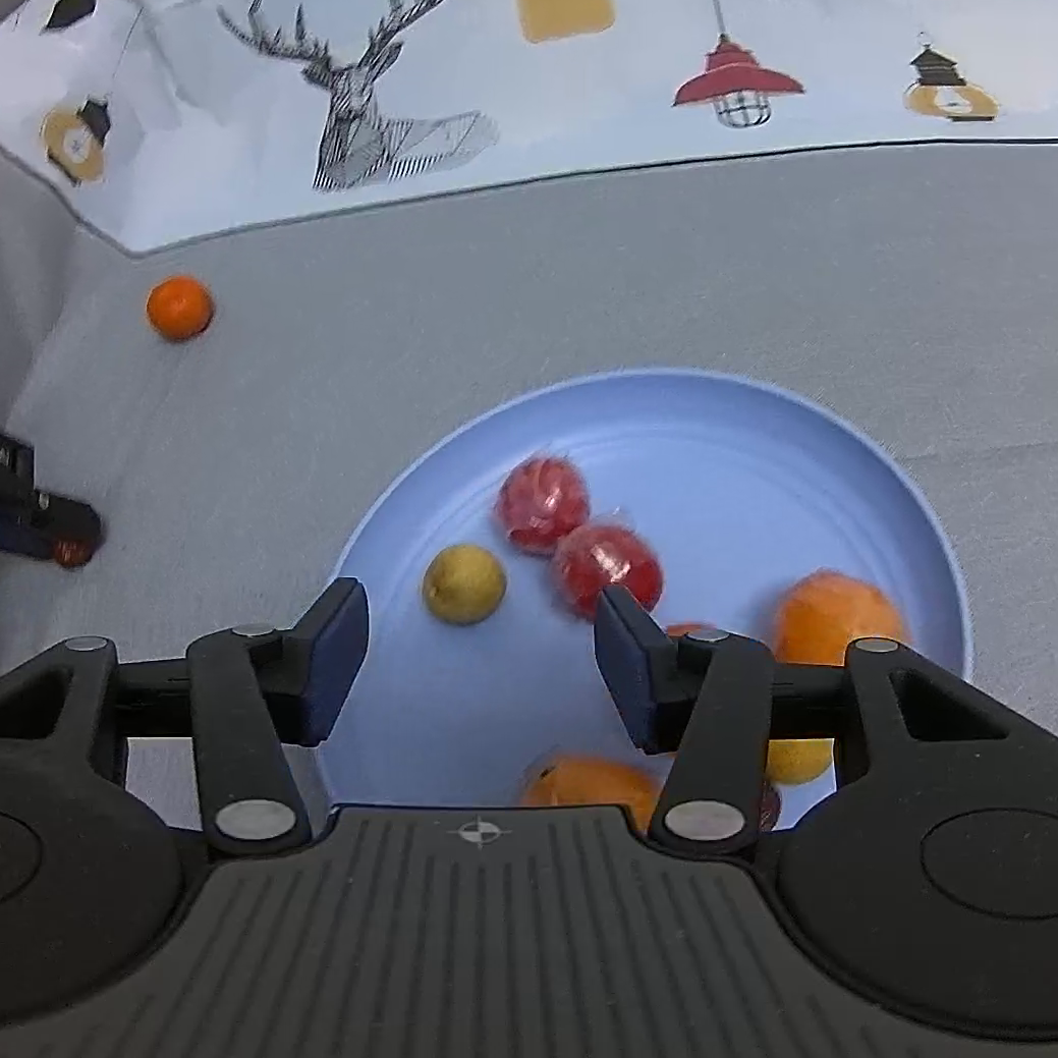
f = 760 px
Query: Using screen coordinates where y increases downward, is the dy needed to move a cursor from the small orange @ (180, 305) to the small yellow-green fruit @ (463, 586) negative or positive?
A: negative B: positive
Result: B
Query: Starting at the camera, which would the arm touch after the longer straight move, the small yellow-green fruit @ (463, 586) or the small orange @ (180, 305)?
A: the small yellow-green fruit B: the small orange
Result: B
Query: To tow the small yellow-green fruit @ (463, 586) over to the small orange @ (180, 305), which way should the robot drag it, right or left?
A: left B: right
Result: A
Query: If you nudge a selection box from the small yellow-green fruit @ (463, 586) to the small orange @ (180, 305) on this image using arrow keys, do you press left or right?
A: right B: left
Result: B
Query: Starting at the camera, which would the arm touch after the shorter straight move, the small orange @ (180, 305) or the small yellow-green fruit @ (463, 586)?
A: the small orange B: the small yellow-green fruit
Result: B
